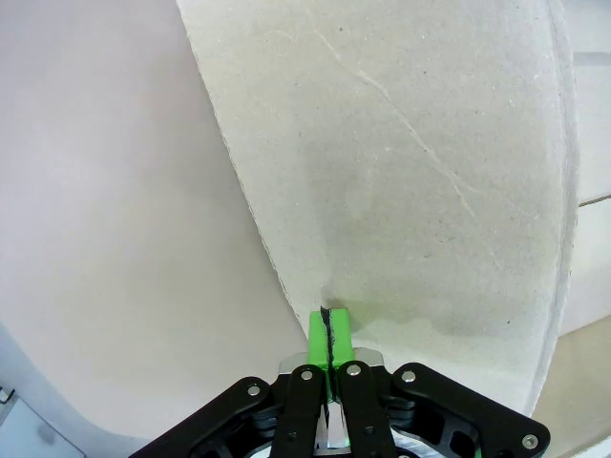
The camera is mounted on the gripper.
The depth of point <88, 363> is 29.0 centimeters.
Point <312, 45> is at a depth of 9.5 centimeters.
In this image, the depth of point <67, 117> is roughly 17.0 centimeters.
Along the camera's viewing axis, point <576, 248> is 19.3 centimeters out.
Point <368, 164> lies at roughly 11.1 centimeters from the camera.
